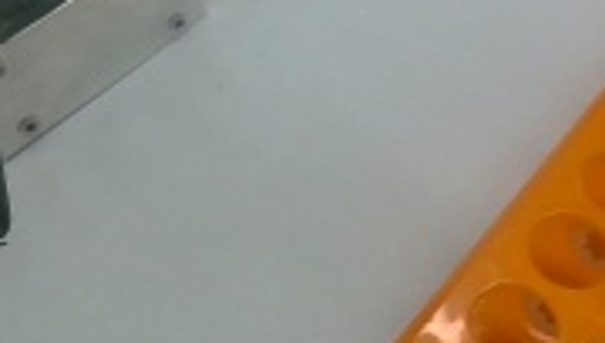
The spot at (236, 163) appears at a camera distance of 10.1 inches.
The distance between the lens and the spot at (240, 79) is 11.0 inches.
The estimated depth of the spot at (129, 68) from the camera is 11.4 inches.
Along the camera's viewing axis, the spot at (68, 307) is 9.3 inches out.
The spot at (240, 79) and the spot at (583, 25) are 5.1 inches apart.
From the lens, the spot at (583, 25) is about 10.5 inches away.
The spot at (196, 122) appears at a camera distance of 10.7 inches.
